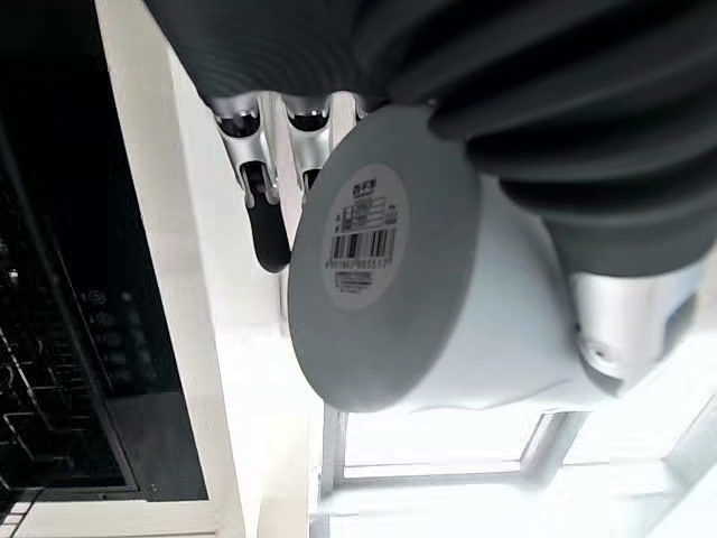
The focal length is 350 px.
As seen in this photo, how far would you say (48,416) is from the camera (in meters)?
0.41

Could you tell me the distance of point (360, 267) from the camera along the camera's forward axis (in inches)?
3.58

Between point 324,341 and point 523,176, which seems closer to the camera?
point 523,176

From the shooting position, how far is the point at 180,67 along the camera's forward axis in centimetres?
23.7

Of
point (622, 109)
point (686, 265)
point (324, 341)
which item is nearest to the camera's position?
point (622, 109)

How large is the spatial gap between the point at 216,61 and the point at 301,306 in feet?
0.20

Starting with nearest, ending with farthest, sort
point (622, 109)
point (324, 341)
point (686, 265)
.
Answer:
point (622, 109), point (686, 265), point (324, 341)

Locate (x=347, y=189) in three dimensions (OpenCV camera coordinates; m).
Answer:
(-0.005, -0.029, 0.100)

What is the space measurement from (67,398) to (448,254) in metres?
0.50

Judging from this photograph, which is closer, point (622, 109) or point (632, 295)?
point (622, 109)

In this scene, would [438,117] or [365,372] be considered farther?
[365,372]

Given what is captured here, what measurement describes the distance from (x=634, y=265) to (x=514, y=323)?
0.082ft

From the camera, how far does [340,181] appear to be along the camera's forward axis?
104mm

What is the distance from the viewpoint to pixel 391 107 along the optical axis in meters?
0.09

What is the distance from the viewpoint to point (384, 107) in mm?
87

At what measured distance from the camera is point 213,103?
0.09 meters

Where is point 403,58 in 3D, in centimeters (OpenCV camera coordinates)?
(0.7, -4.0, 6.1)

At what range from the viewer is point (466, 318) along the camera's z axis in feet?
0.24

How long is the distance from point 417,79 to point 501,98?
0.053 ft

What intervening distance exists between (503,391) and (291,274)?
72 millimetres

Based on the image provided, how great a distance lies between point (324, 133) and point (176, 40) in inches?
2.29

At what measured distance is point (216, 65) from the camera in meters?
0.07

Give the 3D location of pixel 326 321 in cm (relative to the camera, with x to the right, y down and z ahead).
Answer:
(-1.1, 0.9, 9.6)
